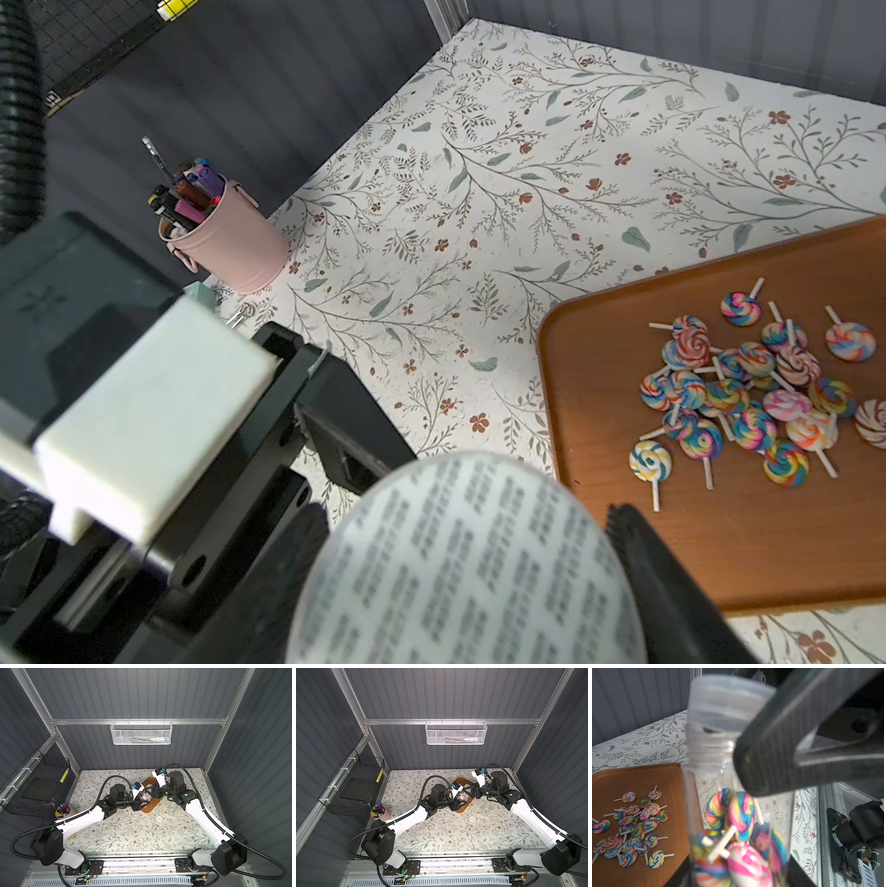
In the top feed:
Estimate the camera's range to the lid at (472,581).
0.067 meters
